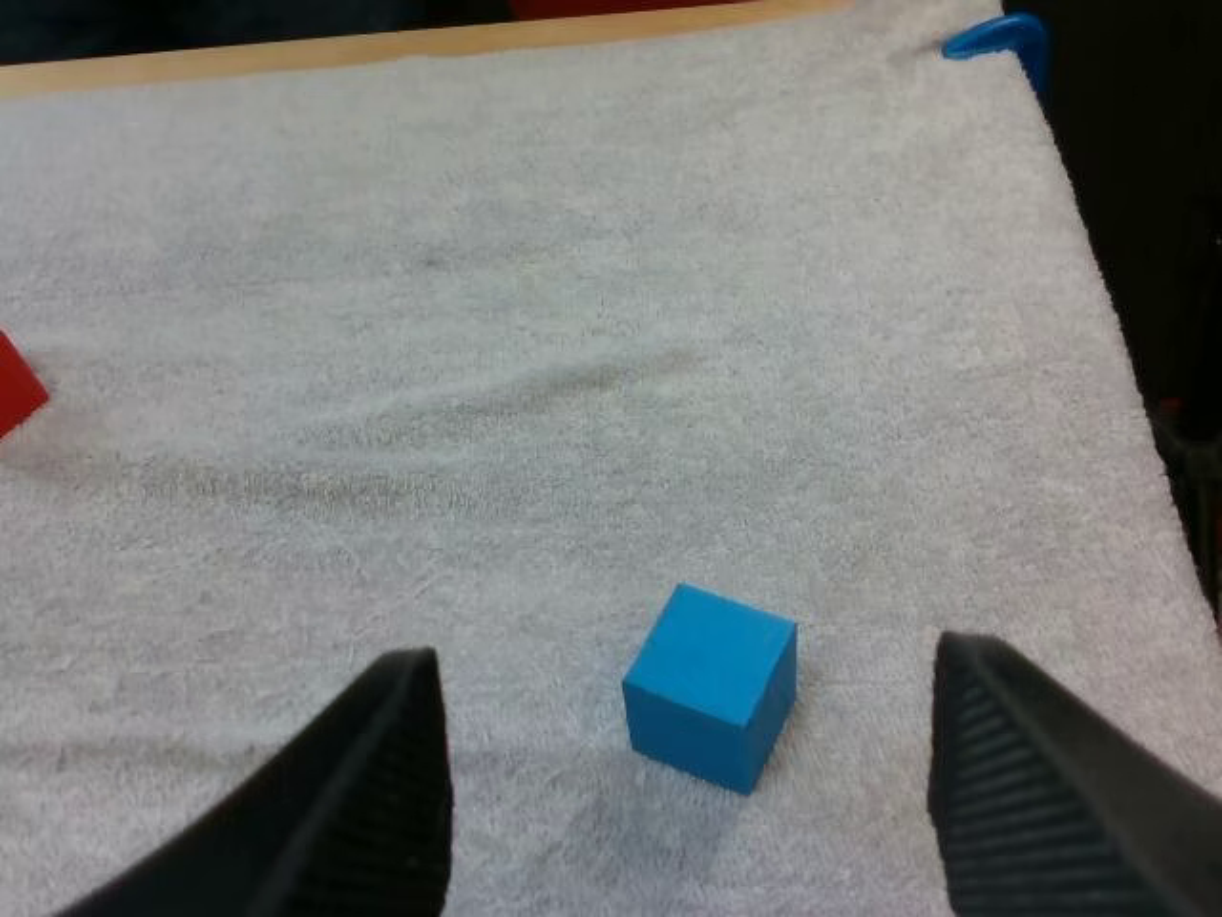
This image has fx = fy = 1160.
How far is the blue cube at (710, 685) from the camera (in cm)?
35.2
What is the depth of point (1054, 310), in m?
0.474
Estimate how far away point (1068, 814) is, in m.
0.091
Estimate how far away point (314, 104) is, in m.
0.645
